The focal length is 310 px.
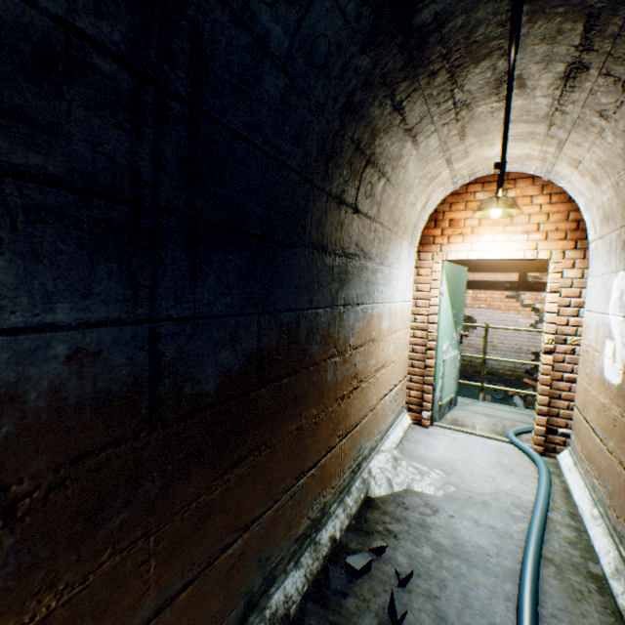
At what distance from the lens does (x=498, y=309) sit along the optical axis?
7641mm

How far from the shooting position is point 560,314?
3268 millimetres

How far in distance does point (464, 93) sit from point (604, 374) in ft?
7.85

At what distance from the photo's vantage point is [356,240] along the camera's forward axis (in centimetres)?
225

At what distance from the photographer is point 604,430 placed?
2.40m

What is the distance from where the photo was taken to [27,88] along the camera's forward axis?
65 centimetres

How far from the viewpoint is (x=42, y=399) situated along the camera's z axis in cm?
71

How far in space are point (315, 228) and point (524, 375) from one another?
787 cm

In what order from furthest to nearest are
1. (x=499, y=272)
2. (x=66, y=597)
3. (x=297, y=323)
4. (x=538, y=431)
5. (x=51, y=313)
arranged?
(x=499, y=272)
(x=538, y=431)
(x=297, y=323)
(x=66, y=597)
(x=51, y=313)

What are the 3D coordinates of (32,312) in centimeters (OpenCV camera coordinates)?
(-61, 0, 68)

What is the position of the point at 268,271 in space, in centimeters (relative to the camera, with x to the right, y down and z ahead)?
(-20, -18, 139)

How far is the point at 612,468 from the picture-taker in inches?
86.2

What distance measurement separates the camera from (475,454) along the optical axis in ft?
11.0

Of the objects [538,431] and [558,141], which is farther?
[538,431]

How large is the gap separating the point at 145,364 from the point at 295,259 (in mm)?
880

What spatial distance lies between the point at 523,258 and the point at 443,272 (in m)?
0.83

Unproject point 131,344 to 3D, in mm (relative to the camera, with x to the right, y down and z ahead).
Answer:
(-510, 89, 880)

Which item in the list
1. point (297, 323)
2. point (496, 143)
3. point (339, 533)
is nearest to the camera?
point (297, 323)

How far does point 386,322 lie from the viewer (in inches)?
121

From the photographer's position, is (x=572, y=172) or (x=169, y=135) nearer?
(x=169, y=135)

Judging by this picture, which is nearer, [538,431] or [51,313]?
[51,313]

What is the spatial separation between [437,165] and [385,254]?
0.97m

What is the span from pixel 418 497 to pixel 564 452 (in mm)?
1860
